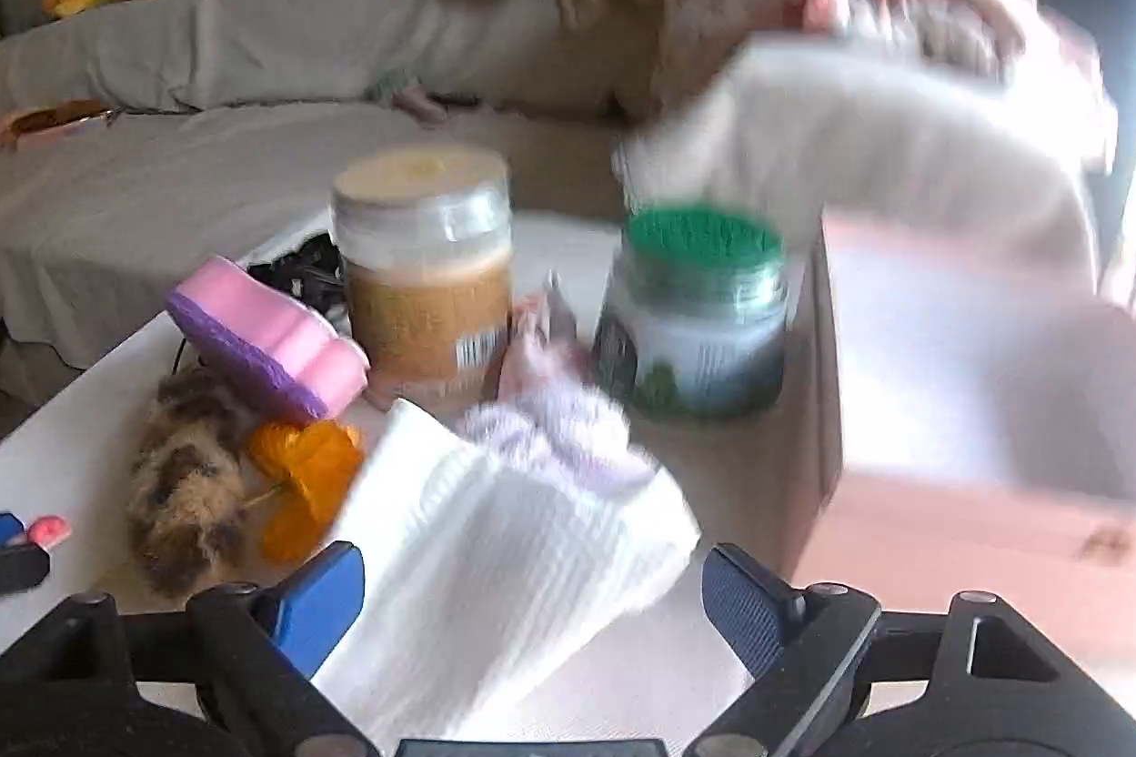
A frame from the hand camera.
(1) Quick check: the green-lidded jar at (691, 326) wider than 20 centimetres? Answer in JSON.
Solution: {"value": false}
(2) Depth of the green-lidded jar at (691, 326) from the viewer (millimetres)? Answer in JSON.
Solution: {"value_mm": 253}
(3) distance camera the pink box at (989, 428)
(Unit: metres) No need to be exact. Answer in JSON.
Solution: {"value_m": 0.28}
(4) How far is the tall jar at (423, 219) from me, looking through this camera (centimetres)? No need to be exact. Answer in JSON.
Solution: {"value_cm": 25}
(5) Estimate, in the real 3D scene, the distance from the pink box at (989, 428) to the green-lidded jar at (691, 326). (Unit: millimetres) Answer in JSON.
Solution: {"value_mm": 176}
